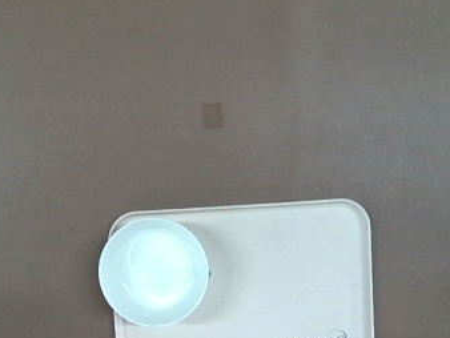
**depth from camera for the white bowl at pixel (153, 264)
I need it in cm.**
I'd estimate 59.3 cm.

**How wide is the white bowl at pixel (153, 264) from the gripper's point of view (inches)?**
About 4.8 in, judging by the image.

